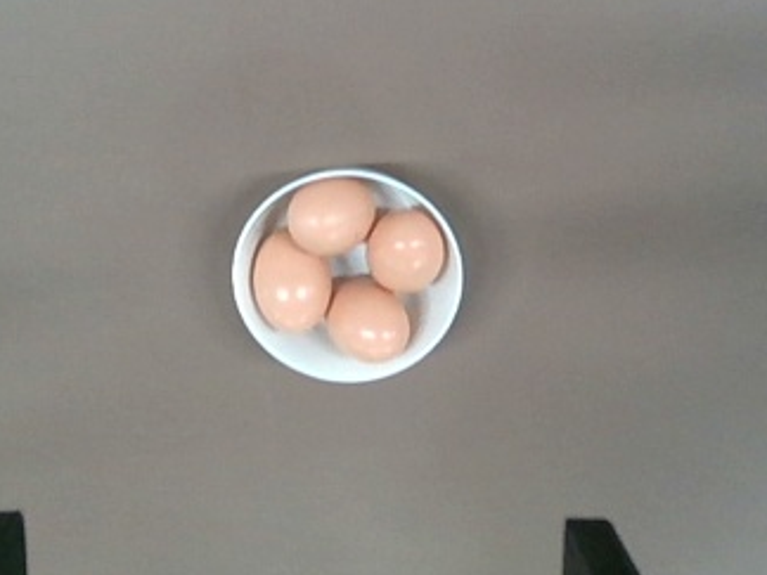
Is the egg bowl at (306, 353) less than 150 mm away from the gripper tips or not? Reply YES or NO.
NO
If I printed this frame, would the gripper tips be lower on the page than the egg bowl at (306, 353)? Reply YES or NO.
YES
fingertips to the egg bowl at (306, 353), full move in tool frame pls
left 17 mm / down 60 mm / forward 330 mm
